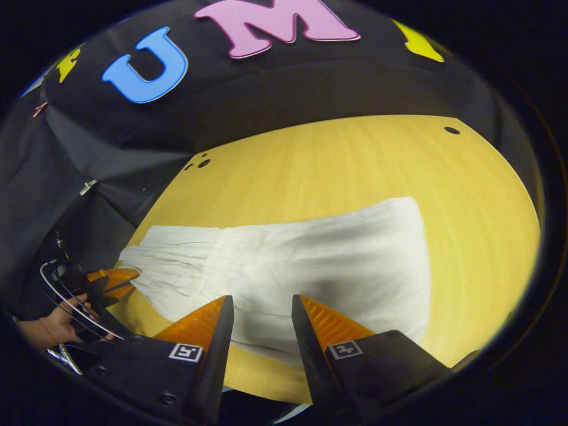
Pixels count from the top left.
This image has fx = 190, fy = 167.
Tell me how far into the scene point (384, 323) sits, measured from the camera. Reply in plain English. Point (384, 323) sits 5.4 inches from the camera.
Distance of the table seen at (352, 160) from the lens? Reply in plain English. The picture puts the table seen at (352, 160) at a depth of 12.9 inches.
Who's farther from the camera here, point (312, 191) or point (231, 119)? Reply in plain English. Out of point (312, 191) and point (231, 119), the one further from the camera is point (231, 119).
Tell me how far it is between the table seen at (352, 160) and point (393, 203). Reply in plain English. From the table seen at (352, 160) to point (393, 203) it is 5.6 inches.
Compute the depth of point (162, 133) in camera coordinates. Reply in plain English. The camera depth at point (162, 133) is 20.2 inches.
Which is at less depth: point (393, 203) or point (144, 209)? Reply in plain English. Between point (393, 203) and point (144, 209), the one more in the foreground is point (393, 203).
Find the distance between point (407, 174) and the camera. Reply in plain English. From the lens, point (407, 174) is about 10.2 inches away.
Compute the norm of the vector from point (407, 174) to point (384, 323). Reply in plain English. The distance separating point (407, 174) and point (384, 323) is roughly 9.9 inches.
